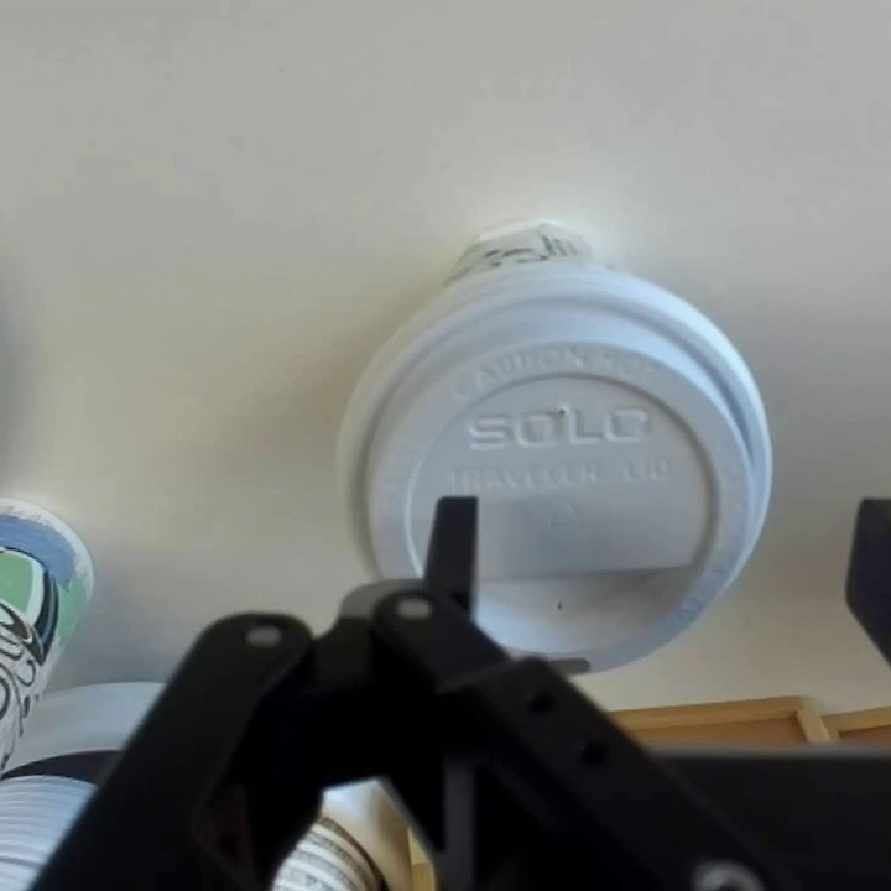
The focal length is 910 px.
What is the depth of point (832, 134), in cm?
28.2
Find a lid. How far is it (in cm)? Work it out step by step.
Location: (555, 400)
Opposite edges: (384, 347), (742, 565)
Size in pixels = sqrt((742 - 384)**2 + (565 - 347)**2) = 419 px
Real size ~ 8.5 cm
Distance = focal length * real size / size in pixels = 910 * 8.5 / 419 = 18.5 cm
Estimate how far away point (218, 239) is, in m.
0.297
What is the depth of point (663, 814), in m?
0.076
